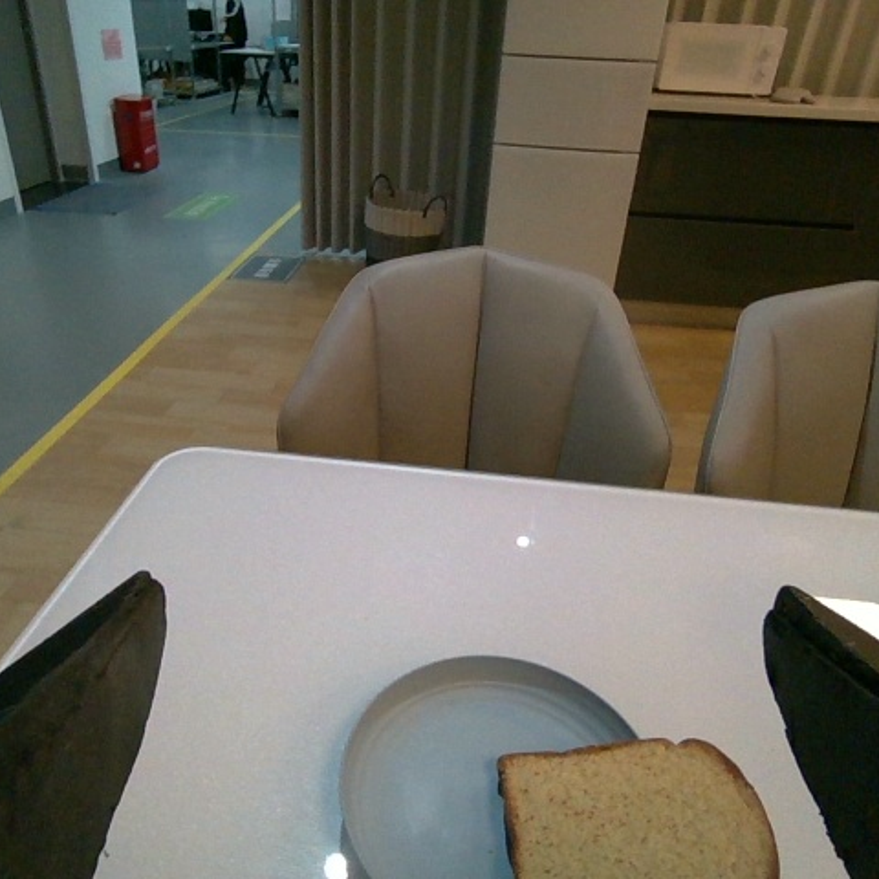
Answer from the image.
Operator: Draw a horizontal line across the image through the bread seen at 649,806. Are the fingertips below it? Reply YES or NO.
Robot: NO
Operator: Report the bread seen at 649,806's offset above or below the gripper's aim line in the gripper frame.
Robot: 31.0 cm down
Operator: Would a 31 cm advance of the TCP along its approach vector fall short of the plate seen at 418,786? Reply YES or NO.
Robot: NO
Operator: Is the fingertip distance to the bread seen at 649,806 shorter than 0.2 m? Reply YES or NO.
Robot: NO
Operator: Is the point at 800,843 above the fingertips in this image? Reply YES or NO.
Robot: NO
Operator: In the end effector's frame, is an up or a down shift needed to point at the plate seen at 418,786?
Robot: down
